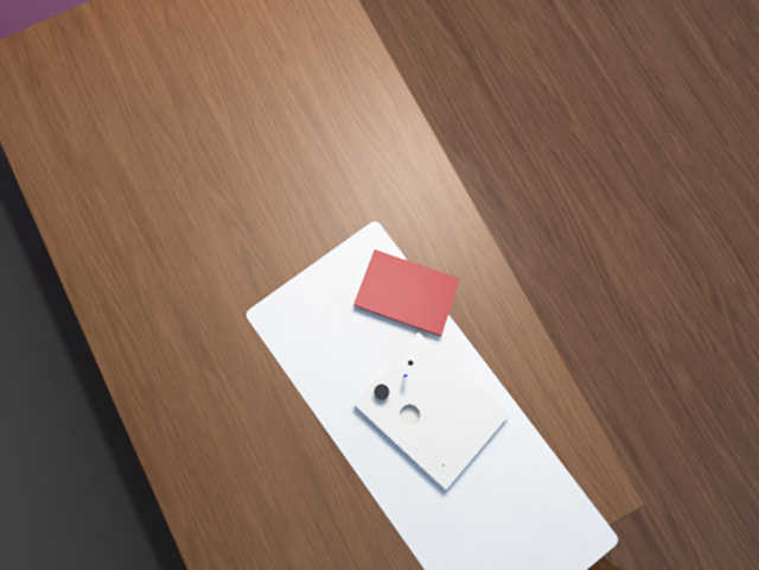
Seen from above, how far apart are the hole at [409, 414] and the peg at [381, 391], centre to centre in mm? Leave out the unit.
53
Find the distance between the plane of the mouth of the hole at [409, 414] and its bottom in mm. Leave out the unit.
16
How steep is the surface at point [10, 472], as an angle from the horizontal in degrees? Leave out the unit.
90
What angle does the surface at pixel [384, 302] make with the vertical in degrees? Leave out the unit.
79
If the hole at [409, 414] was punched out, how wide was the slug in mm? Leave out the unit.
31
